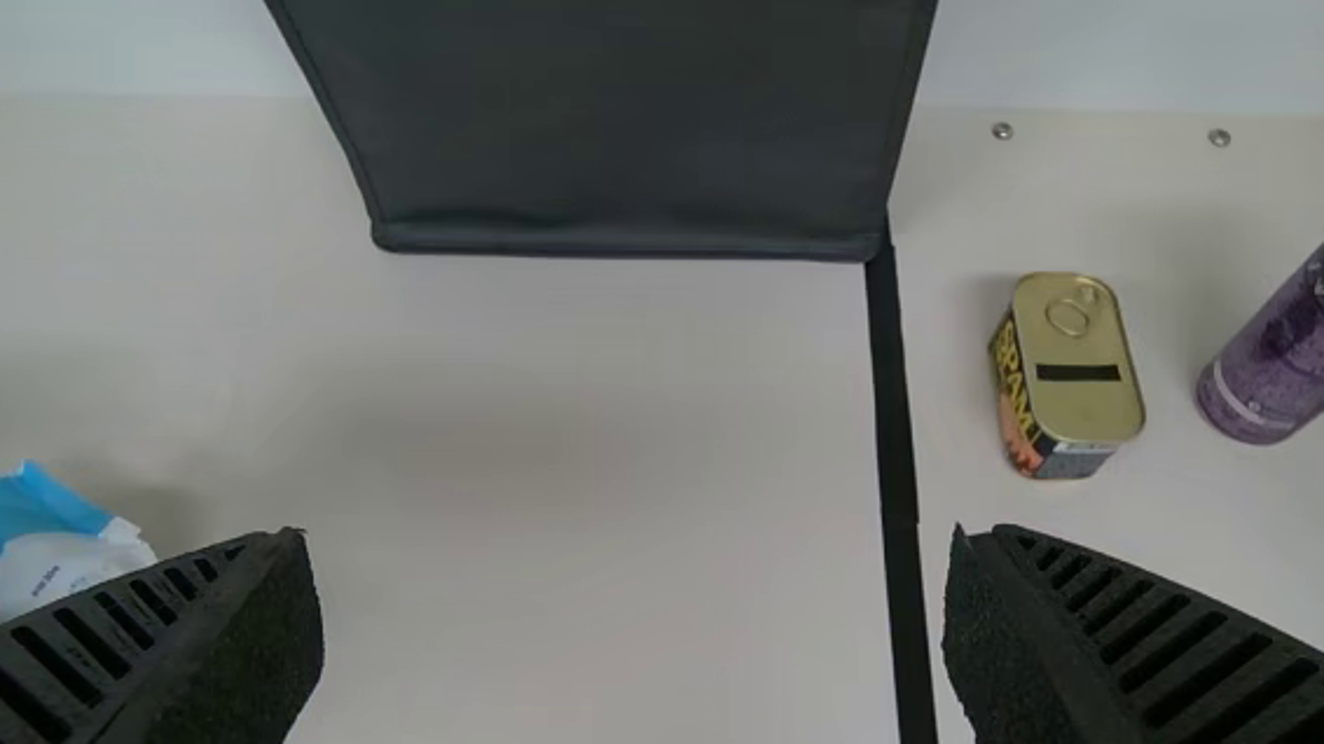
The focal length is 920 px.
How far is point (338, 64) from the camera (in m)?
0.428
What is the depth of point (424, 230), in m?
0.528
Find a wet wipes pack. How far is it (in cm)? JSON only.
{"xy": [29, 543], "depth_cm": 38.1}
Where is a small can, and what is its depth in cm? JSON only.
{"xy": [1063, 366], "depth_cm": 46.2}
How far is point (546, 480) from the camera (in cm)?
47.7
